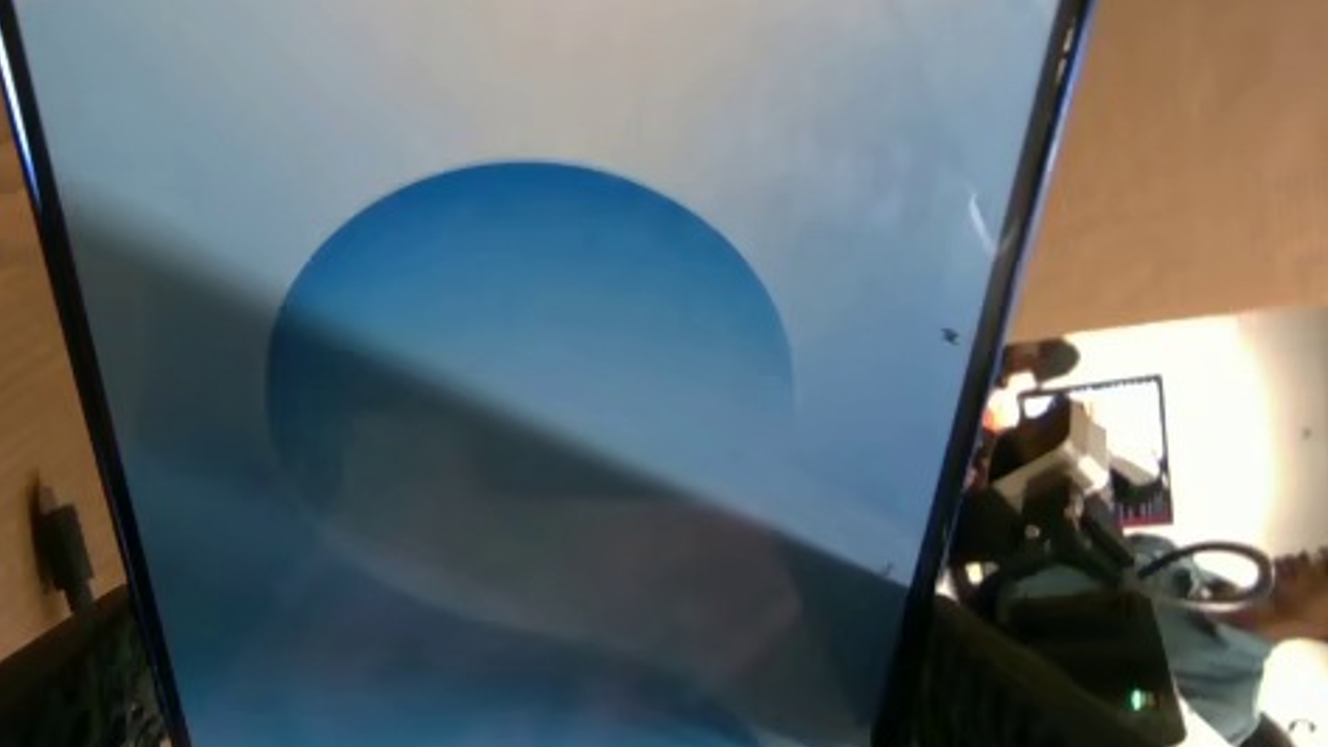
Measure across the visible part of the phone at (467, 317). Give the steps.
Real span ≈ 8.4 cm
Edge pixels: (63, 317), (1006, 317)
Span in the image = 1006 - 63 = 943 px
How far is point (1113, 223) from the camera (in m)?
0.795
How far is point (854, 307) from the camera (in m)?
0.081
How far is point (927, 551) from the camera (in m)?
0.092
